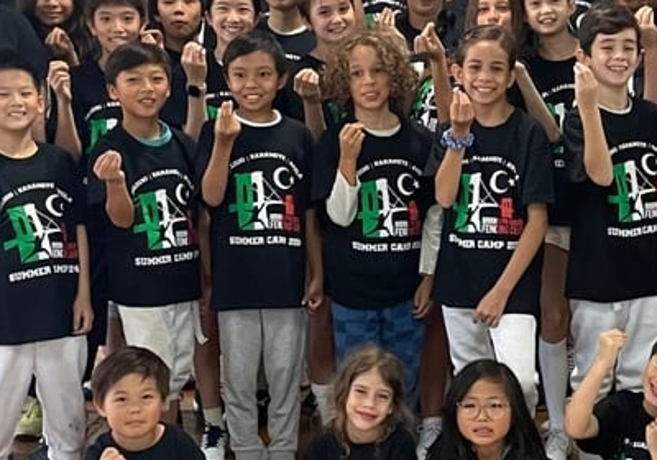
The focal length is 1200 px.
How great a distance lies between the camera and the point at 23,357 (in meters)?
3.54

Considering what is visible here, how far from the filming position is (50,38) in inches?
160

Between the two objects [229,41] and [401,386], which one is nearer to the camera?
[401,386]

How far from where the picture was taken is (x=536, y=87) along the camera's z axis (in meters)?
3.63

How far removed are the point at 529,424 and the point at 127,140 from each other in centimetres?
146

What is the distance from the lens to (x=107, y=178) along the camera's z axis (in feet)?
11.2

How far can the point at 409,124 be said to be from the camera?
3585 mm

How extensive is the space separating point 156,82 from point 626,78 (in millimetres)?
1352

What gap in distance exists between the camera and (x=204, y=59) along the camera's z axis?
3.78m

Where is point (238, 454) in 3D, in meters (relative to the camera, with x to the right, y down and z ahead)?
(-0.26, 0.67, 3.68)

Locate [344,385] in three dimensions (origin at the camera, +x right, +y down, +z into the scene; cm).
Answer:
(4, 40, 309)

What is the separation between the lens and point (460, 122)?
3.31 meters

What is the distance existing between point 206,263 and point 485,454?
1.20 meters

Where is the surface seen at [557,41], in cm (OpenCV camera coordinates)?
(70, -58, 361)

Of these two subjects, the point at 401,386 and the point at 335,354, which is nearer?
the point at 401,386

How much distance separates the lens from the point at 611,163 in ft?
10.9

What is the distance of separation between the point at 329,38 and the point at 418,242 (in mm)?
731

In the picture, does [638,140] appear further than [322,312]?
No

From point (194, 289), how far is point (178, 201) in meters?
0.27

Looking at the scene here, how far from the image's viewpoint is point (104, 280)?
152 inches

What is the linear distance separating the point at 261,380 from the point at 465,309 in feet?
3.24
